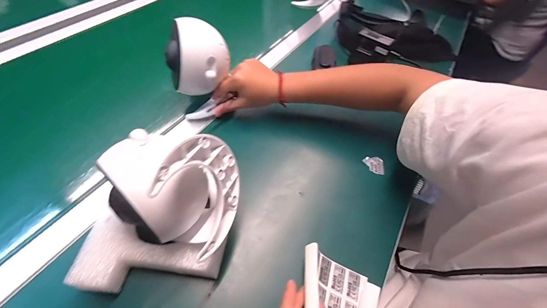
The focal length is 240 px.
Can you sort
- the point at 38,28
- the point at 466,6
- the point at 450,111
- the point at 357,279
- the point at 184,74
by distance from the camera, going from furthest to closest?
1. the point at 466,6
2. the point at 38,28
3. the point at 184,74
4. the point at 357,279
5. the point at 450,111

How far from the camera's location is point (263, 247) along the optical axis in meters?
0.319

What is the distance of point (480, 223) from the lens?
222 mm

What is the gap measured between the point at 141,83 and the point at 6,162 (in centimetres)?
39.7

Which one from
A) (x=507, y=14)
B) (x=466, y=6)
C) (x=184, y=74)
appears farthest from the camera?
(x=507, y=14)

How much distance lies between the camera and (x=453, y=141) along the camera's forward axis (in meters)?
0.249

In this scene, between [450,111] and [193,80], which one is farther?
[193,80]

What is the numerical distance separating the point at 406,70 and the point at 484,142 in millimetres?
181

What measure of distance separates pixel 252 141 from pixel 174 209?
261mm

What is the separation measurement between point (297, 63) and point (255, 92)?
15.16 inches

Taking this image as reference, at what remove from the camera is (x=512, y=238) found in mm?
195

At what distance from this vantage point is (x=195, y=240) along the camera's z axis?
26.1 cm

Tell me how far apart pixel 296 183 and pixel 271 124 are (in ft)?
0.462

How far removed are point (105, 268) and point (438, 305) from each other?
340mm

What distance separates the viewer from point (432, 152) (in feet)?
0.893

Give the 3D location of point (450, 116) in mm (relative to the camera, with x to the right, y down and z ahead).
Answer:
(192, -41, 264)

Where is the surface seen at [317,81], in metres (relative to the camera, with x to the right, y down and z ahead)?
(0.069, -0.116, 0.388)

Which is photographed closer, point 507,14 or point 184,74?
point 184,74

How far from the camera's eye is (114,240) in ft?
0.877

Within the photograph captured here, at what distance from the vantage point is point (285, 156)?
1.568 feet

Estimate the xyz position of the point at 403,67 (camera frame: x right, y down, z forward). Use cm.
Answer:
(19.3, -12.8, 36.1)

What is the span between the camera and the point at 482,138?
221mm

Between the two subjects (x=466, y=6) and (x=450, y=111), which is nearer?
(x=450, y=111)
